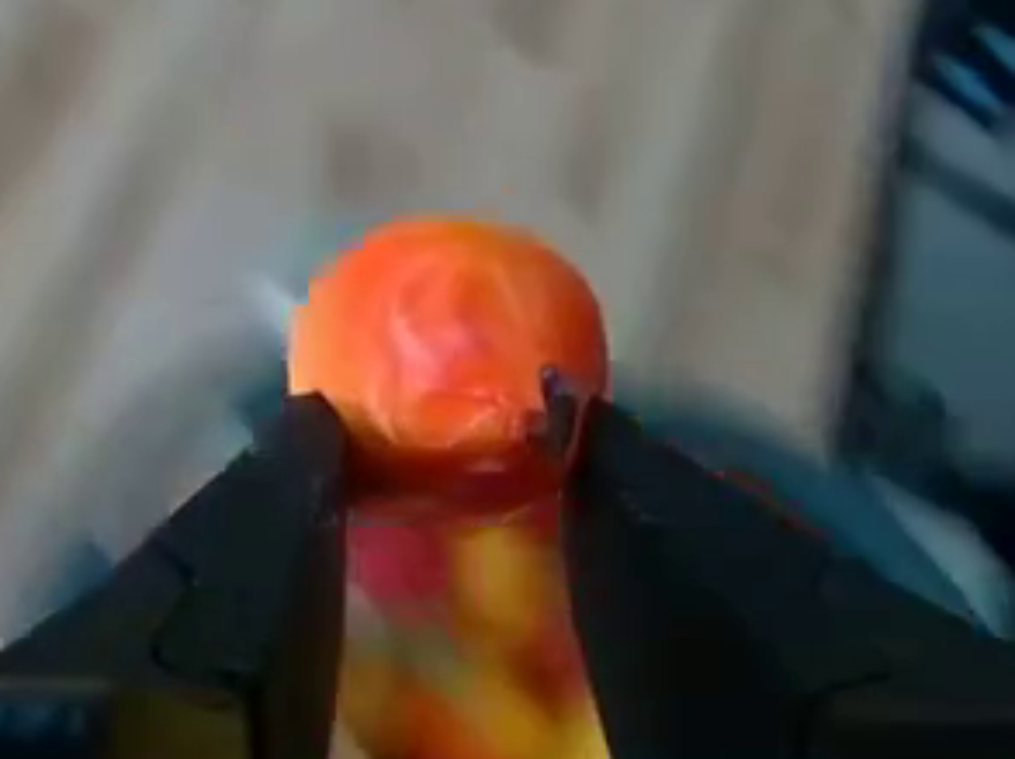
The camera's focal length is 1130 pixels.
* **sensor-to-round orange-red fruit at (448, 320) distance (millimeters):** 98
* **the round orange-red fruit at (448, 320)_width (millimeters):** 28
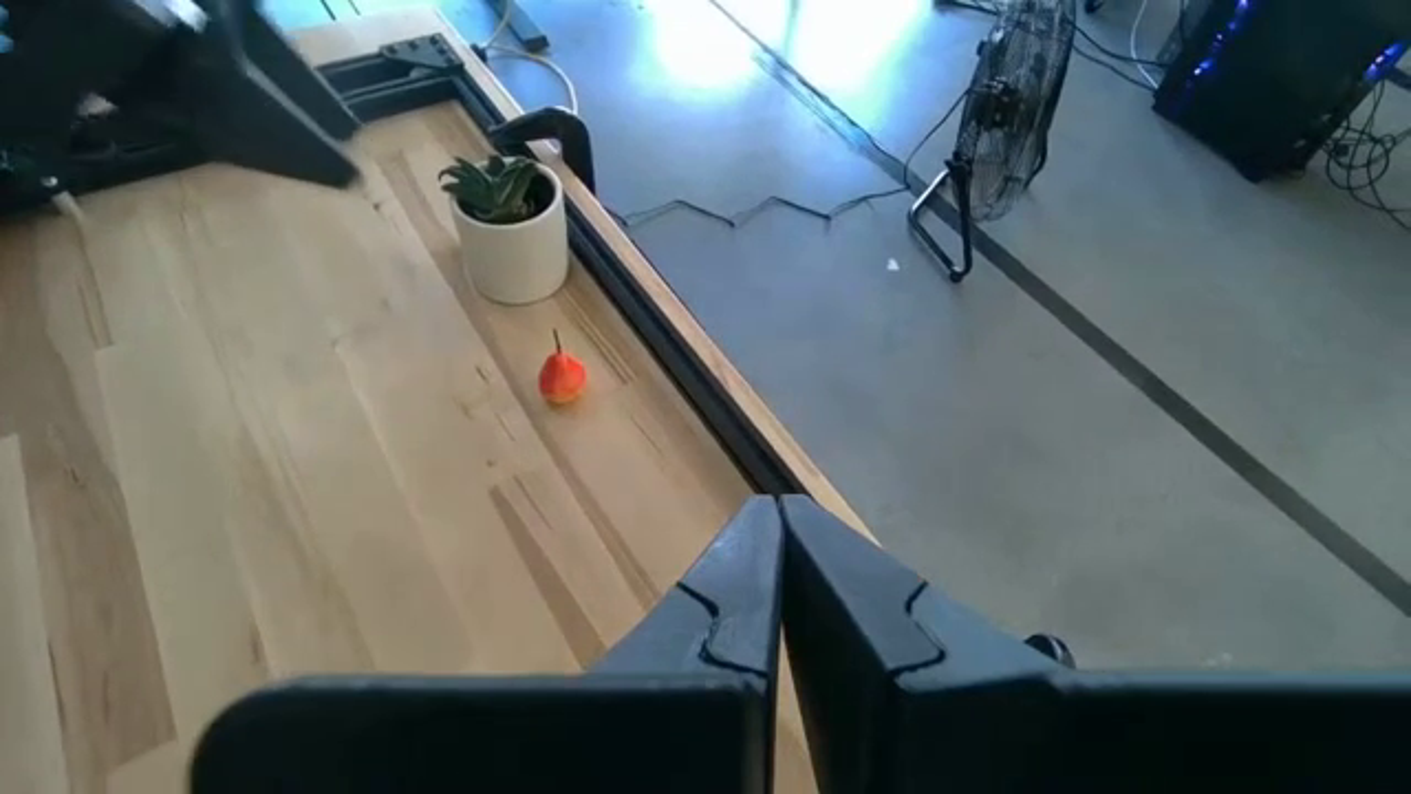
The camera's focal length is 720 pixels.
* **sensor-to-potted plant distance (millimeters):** 481
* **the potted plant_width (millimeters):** 71
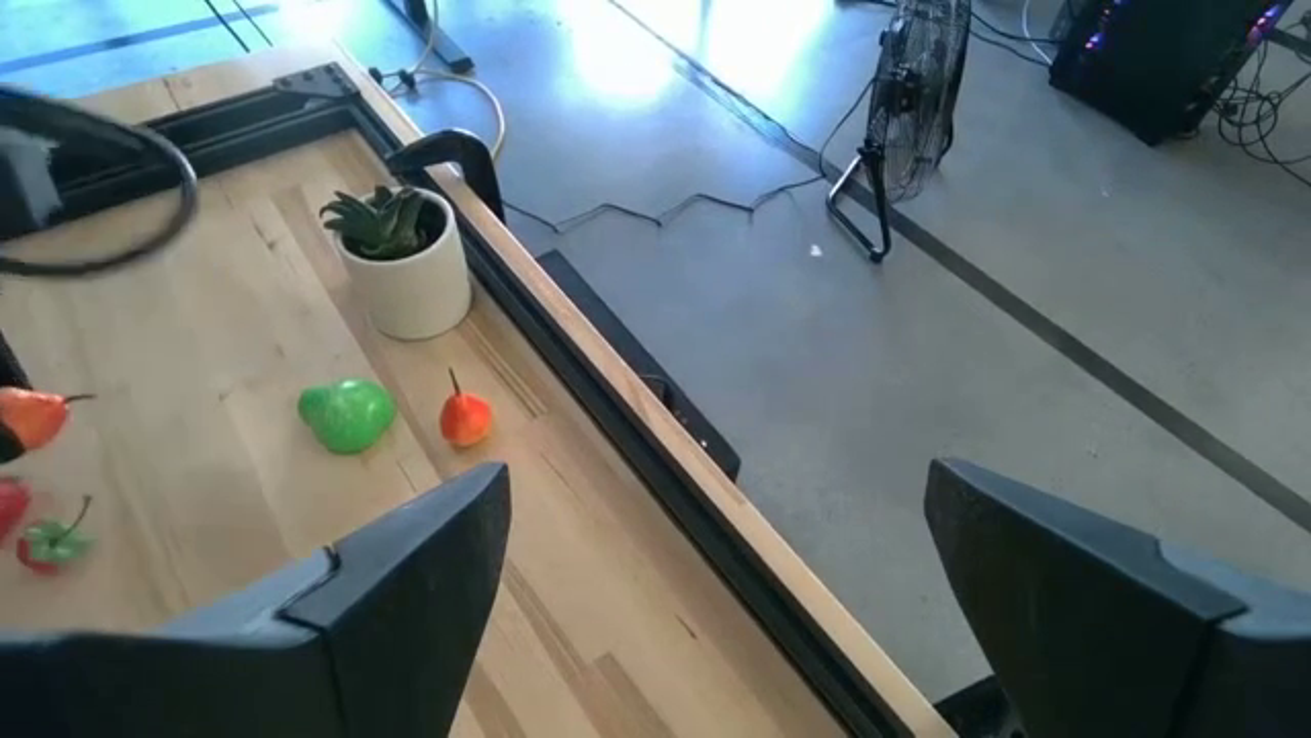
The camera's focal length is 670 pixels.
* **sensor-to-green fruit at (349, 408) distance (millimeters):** 402
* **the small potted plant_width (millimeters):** 74
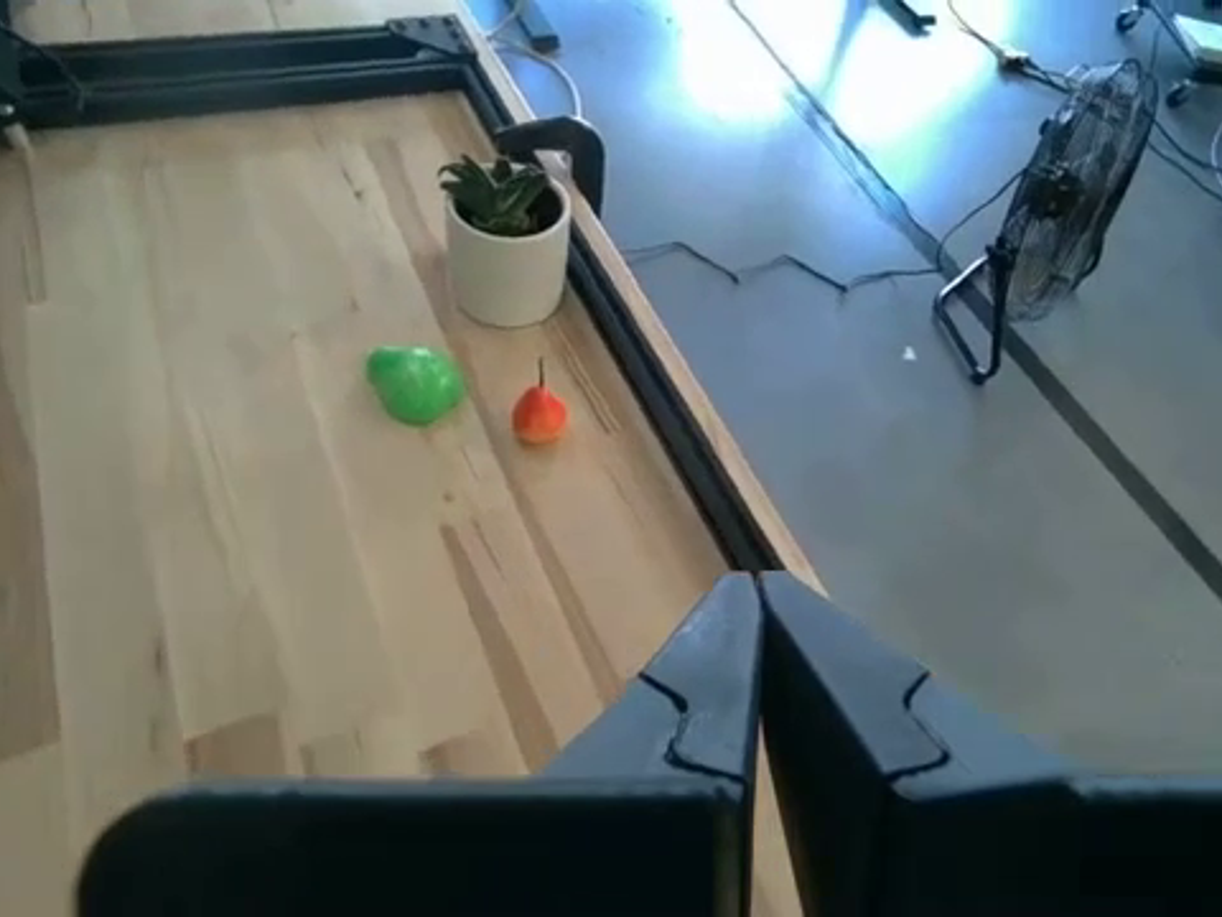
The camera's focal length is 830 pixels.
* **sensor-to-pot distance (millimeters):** 499
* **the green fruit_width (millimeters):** 51
